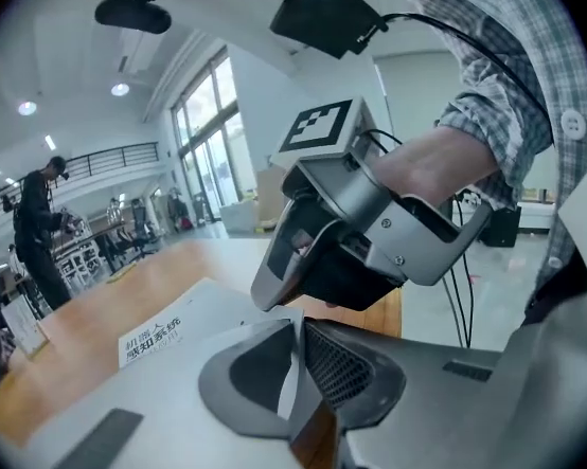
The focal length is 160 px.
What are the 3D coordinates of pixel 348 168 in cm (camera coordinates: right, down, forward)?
(3.7, -4.5, 10.1)

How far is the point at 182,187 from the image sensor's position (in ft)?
13.893

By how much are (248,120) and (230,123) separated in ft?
2.817

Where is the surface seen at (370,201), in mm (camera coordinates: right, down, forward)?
(49, -21, 97)

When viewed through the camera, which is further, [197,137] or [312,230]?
[197,137]

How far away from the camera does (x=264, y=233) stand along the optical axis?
244.5 cm

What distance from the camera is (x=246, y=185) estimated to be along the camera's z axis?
344.6 cm

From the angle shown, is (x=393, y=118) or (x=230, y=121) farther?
(x=230, y=121)

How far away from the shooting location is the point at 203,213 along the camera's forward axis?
14.215 feet

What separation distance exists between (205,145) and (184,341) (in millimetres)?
4735

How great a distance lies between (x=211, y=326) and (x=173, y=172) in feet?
18.864

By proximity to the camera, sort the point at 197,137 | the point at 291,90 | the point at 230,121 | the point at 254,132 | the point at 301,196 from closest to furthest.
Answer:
the point at 301,196
the point at 291,90
the point at 254,132
the point at 230,121
the point at 197,137

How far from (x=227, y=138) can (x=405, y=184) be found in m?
4.133

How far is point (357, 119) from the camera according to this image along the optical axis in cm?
10.6

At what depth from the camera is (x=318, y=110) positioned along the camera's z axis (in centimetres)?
12.3

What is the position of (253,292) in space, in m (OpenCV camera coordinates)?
(-0.037, 0.054, 0.141)

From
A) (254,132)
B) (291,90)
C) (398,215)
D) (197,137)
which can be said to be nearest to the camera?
(398,215)

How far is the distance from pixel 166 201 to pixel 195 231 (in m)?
1.720

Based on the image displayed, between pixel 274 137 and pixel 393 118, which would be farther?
pixel 274 137

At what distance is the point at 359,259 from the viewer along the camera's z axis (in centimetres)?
12.6

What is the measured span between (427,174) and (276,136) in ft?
9.339

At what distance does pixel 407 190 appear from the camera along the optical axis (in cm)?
10.7

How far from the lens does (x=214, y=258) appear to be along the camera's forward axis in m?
0.428
